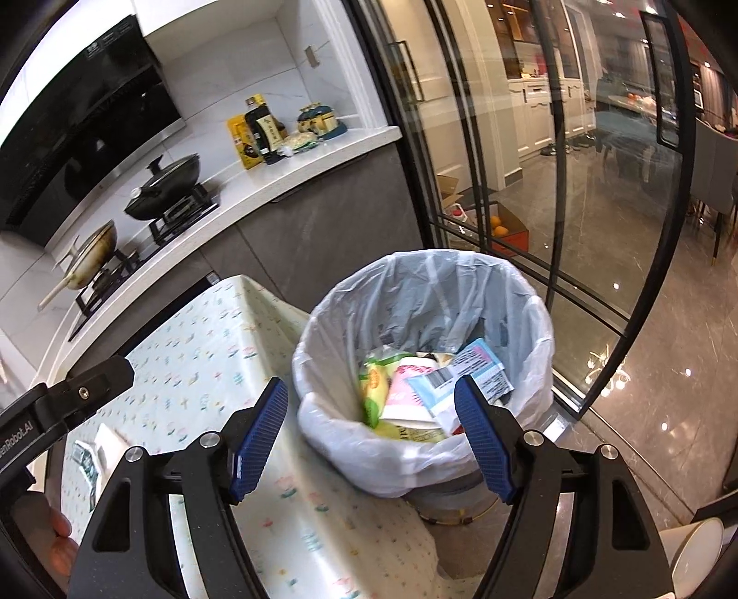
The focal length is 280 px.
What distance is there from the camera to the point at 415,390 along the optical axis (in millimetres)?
332

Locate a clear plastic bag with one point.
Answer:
[531, 323]

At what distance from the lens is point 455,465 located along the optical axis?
0.19m

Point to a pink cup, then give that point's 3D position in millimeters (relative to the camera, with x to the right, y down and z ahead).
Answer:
[406,387], at (44, 95, 340)

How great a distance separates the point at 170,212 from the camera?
76.5 cm

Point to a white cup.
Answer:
(692, 553)

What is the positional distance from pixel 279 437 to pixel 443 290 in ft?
0.84

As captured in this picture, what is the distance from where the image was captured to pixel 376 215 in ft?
2.78

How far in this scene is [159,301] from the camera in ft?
2.07

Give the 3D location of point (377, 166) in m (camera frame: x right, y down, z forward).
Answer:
(0.019, -0.416, 0.757)

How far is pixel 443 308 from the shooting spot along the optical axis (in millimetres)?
388

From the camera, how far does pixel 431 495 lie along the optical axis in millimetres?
365

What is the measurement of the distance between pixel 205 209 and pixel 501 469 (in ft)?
3.03

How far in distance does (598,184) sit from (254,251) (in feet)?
2.68

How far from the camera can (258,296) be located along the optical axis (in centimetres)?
48.3

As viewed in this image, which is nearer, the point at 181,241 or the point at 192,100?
the point at 181,241

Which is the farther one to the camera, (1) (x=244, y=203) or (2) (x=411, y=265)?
(1) (x=244, y=203)

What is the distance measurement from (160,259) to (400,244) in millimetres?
747

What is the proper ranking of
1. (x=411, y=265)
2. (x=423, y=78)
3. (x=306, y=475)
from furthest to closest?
(x=423, y=78) → (x=411, y=265) → (x=306, y=475)

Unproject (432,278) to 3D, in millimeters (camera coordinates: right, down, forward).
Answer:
(76, -38, 344)
